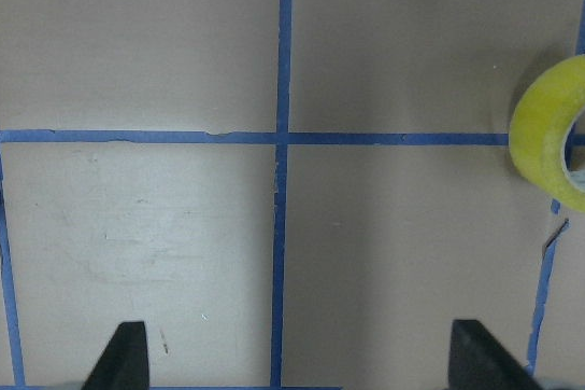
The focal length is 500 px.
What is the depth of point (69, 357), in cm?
47.0
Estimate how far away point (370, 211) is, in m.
0.437
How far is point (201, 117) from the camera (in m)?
0.417
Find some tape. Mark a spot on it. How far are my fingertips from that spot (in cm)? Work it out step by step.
Where the fingertips would meet: at (297, 331), depth ≈ 15.9 cm
Tape: at (547, 111), depth ≈ 37.2 cm
Ahead = object depth − fingertip depth = 37.2 − 15.9 = 21.3 cm
Right of the fingertips ≈ 20.1 cm
Down from the fingertips ≈ -11.1 cm
Distance = √(ahead² + right² + down²) = √(21.3² + 20.1² + (-11.1)²) = 31.3 cm
